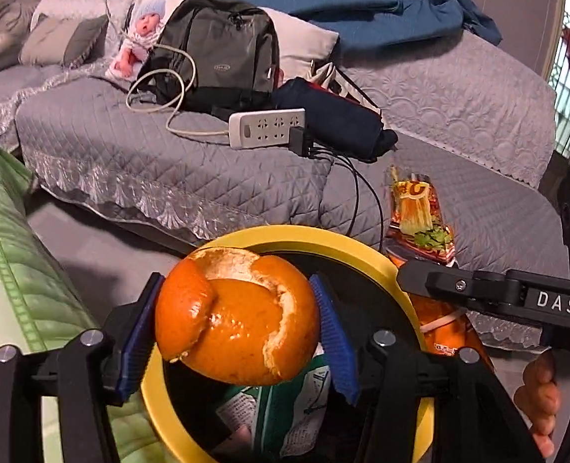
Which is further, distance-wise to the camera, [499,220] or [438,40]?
[438,40]

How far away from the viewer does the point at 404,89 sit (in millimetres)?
961

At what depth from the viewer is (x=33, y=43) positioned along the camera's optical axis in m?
0.935

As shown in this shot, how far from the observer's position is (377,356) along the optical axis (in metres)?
0.079

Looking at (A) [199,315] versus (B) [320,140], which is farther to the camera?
(B) [320,140]

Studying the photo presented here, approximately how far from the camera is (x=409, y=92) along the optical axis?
3.158 feet

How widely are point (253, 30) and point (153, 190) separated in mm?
551

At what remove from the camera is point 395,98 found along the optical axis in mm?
982

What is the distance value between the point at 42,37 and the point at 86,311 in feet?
5.218

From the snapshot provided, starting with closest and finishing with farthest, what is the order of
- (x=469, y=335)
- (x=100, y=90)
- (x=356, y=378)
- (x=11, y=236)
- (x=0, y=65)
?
(x=356, y=378) → (x=469, y=335) → (x=11, y=236) → (x=100, y=90) → (x=0, y=65)

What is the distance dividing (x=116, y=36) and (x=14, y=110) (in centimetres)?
62.5

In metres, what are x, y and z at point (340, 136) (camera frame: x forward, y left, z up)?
(0.714, -0.138, 0.225)

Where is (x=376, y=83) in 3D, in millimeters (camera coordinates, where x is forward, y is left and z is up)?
(968, -341, 510)

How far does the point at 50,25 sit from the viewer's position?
0.946 metres

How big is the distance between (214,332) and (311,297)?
36 mm

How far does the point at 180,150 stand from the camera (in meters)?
0.608

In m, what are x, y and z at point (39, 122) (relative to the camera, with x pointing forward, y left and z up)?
(0.634, 0.705, 0.304)

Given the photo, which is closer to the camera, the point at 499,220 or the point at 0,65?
the point at 499,220

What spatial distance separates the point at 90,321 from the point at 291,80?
75.2cm

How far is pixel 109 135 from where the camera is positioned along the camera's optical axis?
618 mm

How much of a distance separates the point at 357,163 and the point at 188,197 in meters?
0.399

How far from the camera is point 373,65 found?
937 millimetres

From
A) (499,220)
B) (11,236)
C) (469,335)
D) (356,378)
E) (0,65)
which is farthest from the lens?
(0,65)
